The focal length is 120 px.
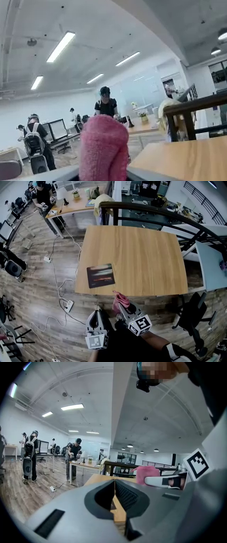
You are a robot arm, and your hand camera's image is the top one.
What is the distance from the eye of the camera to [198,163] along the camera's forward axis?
463 millimetres

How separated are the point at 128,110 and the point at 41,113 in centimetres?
460.2

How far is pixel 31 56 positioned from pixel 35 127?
2.979 metres

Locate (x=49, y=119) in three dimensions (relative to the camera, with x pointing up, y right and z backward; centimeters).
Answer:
(-127.0, -293.2, -481.4)

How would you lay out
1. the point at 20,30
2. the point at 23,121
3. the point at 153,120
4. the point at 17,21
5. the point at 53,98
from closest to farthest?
the point at 153,120
the point at 17,21
the point at 20,30
the point at 23,121
the point at 53,98

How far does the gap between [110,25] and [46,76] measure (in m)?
3.774

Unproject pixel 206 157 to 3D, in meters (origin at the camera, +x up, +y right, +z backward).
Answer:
(-0.332, 0.506, -0.484)

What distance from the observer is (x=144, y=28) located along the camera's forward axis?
4.385 meters

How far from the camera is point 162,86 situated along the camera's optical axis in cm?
516.3

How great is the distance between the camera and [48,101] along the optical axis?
16.718 feet

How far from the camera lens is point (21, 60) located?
337.9 cm

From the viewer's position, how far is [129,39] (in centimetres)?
499.0

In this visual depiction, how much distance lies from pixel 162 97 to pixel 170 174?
5.073 meters

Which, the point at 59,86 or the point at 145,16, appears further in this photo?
the point at 59,86

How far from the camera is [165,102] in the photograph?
3.297ft

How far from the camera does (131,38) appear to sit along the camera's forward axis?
495.2cm

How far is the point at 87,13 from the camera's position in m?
2.915

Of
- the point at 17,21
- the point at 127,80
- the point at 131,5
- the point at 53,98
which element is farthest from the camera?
the point at 127,80

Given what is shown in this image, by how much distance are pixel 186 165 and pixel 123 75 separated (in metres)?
5.790

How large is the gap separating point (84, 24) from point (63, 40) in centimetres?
132.6

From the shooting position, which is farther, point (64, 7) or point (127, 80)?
point (127, 80)

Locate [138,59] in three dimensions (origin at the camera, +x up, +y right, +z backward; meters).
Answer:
(1.534, 1.219, -5.788)
